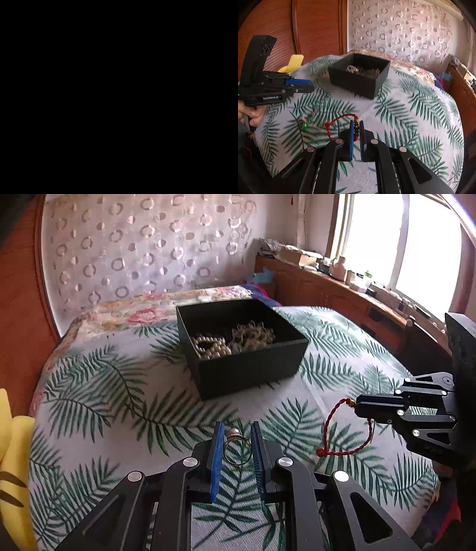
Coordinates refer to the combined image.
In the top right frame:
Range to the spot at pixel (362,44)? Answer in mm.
1928 mm or so.
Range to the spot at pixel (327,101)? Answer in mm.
203 mm or so.
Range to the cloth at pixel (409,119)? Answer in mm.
166 mm or so.
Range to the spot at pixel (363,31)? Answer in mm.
1680 mm or so.
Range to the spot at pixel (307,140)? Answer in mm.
136 mm or so.
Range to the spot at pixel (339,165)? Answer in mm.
112 mm or so.
